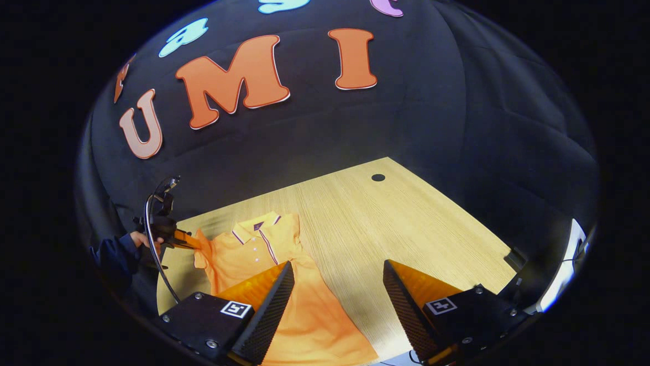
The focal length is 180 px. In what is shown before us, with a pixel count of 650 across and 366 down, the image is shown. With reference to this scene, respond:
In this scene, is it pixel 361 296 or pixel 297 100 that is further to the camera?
pixel 297 100

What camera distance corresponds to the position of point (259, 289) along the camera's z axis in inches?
3.69

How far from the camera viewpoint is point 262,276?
0.113m

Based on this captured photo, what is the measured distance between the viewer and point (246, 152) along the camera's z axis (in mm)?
575

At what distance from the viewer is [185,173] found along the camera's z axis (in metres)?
0.535

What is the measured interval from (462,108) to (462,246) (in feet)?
1.803

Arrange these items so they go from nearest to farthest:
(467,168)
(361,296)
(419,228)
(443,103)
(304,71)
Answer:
(361,296) < (419,228) < (304,71) < (443,103) < (467,168)

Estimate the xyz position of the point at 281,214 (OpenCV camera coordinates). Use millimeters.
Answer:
(-144, 116, 570)

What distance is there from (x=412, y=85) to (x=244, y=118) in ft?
2.039

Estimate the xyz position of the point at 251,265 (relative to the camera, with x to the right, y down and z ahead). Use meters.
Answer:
(-0.192, 0.235, 0.384)

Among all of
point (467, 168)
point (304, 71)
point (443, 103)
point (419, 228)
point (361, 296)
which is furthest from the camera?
point (467, 168)

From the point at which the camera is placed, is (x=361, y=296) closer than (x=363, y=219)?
Yes

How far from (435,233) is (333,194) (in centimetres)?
36.0

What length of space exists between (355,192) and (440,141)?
1.406 ft

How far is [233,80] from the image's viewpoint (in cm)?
39.9

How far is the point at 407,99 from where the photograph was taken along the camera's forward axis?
57.9 centimetres

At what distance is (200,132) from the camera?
46.9cm

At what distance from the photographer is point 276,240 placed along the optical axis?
45.4 cm

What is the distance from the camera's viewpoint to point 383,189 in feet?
1.900

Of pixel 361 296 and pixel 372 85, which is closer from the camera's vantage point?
pixel 361 296

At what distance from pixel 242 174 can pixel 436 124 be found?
782 millimetres

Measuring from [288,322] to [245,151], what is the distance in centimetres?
58.1

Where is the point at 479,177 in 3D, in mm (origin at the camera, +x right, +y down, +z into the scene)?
(653, -39, 546)
